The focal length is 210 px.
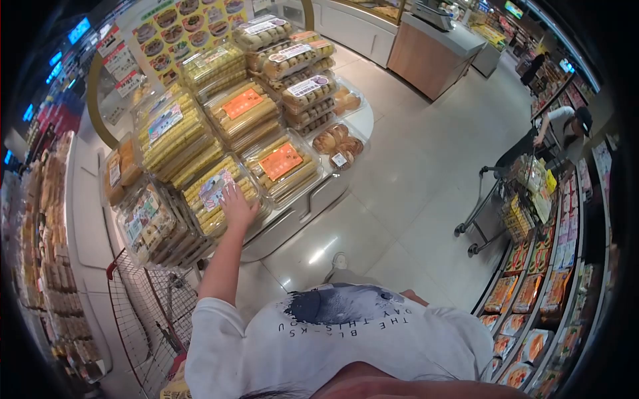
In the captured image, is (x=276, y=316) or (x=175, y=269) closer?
(x=276, y=316)

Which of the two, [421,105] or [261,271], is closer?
[261,271]

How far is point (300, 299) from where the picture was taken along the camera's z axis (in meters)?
0.307

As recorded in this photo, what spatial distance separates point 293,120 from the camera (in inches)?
28.89

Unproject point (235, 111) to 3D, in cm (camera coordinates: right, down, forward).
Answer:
(-25.5, -28.2, 60.1)

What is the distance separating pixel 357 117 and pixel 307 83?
33.2 centimetres

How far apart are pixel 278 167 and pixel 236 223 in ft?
0.838

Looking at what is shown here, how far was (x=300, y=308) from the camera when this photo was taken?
28.2 cm

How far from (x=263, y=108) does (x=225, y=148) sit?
0.614 ft

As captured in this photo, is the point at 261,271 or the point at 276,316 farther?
the point at 261,271

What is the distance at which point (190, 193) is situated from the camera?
57.5 cm

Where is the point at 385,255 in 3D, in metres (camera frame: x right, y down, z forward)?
(0.470, 0.386, 1.236)

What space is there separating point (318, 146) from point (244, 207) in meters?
0.399

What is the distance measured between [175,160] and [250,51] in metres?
0.458

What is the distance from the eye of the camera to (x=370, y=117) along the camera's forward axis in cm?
90.0

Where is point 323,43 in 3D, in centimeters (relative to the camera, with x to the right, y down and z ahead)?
(4.8, -71.5, 75.5)

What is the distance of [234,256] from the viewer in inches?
16.78

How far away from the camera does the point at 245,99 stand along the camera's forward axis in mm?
618

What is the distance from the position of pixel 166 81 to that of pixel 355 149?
83.5 cm

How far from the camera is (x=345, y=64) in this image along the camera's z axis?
6.625 feet

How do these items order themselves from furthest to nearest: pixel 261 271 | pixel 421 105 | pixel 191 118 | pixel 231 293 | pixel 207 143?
pixel 421 105, pixel 261 271, pixel 207 143, pixel 191 118, pixel 231 293

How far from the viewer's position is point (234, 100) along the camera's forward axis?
2.028ft

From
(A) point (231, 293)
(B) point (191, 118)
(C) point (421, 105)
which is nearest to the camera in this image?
(A) point (231, 293)
